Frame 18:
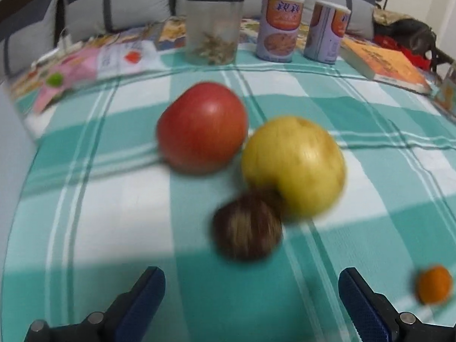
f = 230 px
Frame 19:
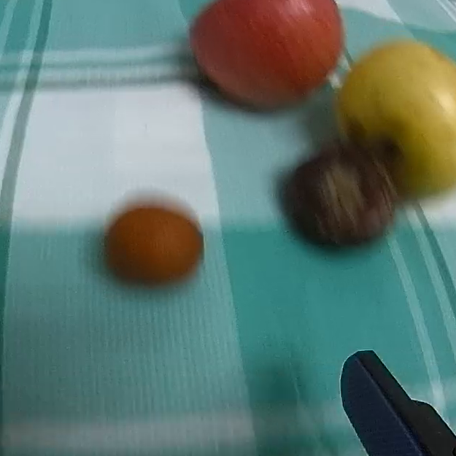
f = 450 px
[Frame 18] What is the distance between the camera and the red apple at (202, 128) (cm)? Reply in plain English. Maybe 13.6 centimeters.
